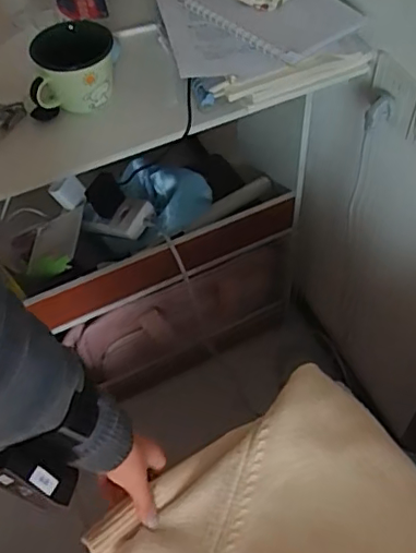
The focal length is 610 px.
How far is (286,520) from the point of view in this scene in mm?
586

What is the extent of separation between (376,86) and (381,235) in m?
0.331

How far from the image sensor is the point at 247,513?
598 mm

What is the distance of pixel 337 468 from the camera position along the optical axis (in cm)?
59.6

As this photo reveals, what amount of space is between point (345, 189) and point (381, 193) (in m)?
0.070

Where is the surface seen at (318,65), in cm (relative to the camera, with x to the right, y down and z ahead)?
(13.7, -26.1, 72.7)

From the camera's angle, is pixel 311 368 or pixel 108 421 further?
pixel 311 368

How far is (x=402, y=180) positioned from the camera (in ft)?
2.966

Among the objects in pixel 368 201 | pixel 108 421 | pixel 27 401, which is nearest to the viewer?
pixel 27 401

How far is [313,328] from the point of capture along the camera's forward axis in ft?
4.332

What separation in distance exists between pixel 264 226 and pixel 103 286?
29.3 centimetres

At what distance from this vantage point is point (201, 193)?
1.076 metres

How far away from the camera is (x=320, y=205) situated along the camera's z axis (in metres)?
1.100

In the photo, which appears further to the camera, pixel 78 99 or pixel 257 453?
pixel 78 99

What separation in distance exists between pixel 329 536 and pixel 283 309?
765 millimetres

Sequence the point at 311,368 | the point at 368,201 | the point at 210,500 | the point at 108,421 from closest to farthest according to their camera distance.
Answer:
the point at 108,421
the point at 210,500
the point at 311,368
the point at 368,201

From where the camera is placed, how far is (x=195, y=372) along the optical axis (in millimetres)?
1302

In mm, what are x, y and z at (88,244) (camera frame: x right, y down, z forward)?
(-202, -56, 1050)

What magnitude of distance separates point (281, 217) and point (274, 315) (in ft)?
1.036

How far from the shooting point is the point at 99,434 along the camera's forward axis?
535mm

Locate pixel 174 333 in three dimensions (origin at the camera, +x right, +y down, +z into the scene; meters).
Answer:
(-0.063, 0.105, 1.185)

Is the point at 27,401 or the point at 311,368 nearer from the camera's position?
the point at 27,401

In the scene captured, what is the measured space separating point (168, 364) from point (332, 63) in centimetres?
72.1
